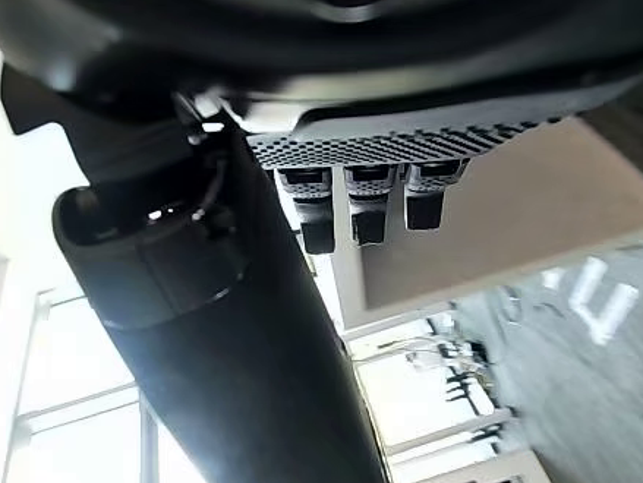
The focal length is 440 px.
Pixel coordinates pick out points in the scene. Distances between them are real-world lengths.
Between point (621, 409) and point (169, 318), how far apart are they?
1460 mm

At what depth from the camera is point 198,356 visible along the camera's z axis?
7.0 centimetres

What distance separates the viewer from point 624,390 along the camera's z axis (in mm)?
1144

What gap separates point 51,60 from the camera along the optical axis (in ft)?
0.16

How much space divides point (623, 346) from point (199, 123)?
1.33 metres

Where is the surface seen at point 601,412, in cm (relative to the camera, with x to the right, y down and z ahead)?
(82.1, 50.4, 127.4)

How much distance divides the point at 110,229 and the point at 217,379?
0.101 ft

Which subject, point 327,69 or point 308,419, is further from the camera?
point 308,419

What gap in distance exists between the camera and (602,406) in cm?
125.9

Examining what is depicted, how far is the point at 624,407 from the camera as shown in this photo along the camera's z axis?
116.4 centimetres

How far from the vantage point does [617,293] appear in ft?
3.52

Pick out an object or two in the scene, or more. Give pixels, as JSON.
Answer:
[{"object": "window", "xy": [76, 482]}]

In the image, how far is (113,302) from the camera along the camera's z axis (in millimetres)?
65

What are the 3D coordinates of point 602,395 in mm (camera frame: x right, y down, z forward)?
(804, 445, 1246)

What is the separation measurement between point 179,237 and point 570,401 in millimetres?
1685

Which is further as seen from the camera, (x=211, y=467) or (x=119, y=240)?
(x=211, y=467)

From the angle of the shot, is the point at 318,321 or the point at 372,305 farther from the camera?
the point at 372,305

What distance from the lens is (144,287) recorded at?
63 millimetres
